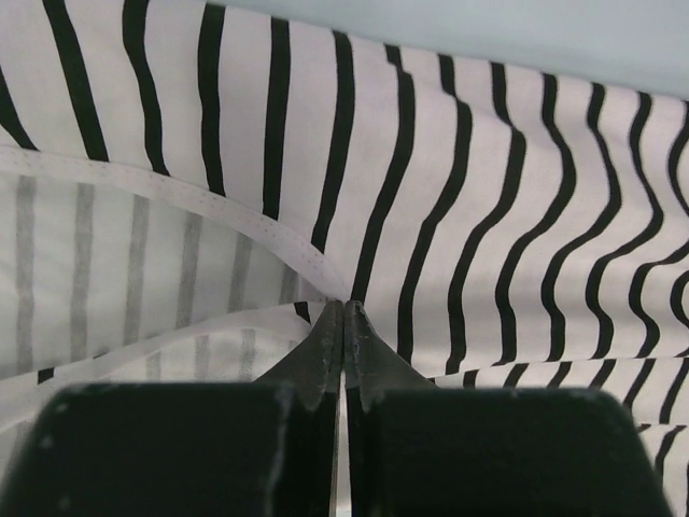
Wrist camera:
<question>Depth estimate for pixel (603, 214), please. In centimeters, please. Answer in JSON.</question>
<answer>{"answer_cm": 15.6}</answer>
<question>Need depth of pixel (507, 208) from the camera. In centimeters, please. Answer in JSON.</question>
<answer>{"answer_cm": 15.2}</answer>
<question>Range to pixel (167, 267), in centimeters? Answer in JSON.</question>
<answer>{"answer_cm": 14.7}</answer>
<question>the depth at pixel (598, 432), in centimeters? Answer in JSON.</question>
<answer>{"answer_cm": 3.2}</answer>
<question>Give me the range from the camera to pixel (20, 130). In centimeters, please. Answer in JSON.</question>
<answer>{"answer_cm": 13.0}</answer>
